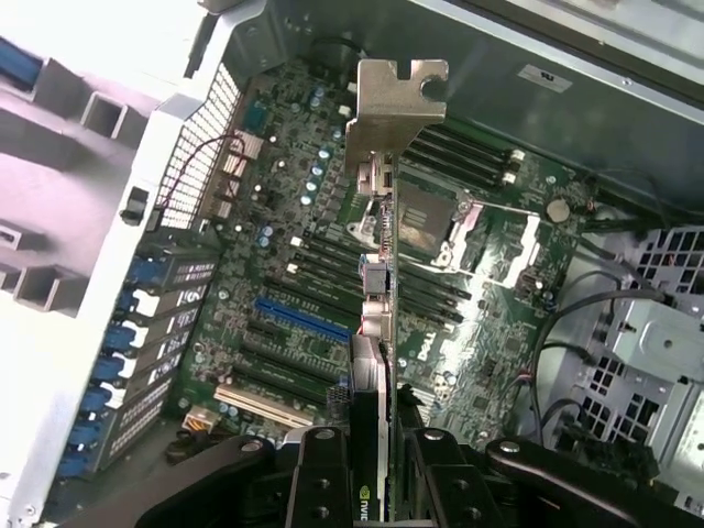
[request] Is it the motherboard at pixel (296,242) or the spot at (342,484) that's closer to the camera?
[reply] The spot at (342,484)
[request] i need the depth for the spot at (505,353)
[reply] 37.9 centimeters
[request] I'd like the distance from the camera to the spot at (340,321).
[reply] 37.2 centimeters
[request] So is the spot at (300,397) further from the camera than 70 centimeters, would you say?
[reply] No
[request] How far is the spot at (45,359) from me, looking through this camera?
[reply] 38.4 centimeters
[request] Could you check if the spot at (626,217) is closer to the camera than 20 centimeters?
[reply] No
